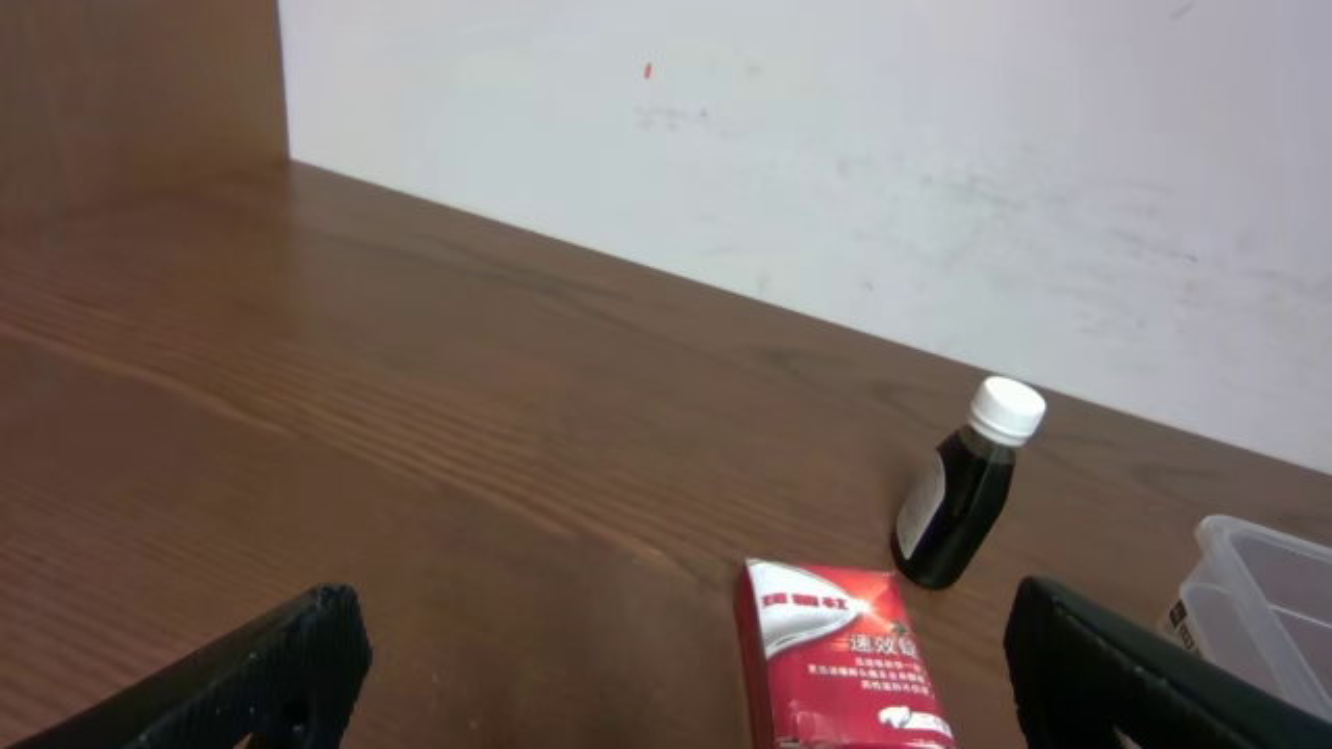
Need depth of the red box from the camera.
Roughly 25.8 centimeters.

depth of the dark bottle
Roughly 32.8 centimeters.

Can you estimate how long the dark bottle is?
Roughly 11.6 centimeters.

